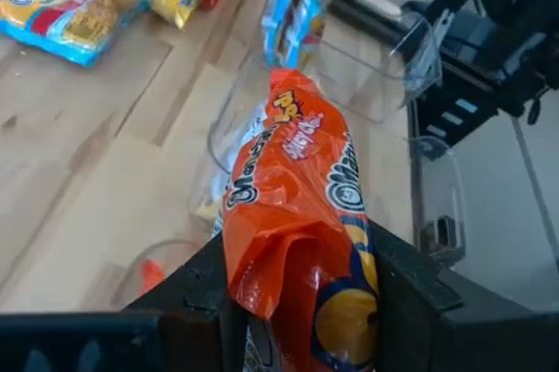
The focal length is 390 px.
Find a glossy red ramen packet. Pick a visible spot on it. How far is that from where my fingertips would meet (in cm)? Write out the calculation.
Where the fingertips would meet: at (301, 232), depth: about 11.0 cm
Glossy red ramen packet: at (298, 245), depth: about 7.7 cm
Ahead = object depth - fingertip depth = 7.7 - 11.0 = -3.3 cm
Right of the fingertips: about -0.4 cm
Down from the fingertips: about -0.3 cm
Total distance = sqrt(ahead^2 + right^2 + down^2) = sqrt((-3.3)^2 + (-0.4)^2 + (-0.3)^2) = 3.3 cm
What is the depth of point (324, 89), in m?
0.568
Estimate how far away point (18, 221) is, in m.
0.307
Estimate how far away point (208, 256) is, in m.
0.079
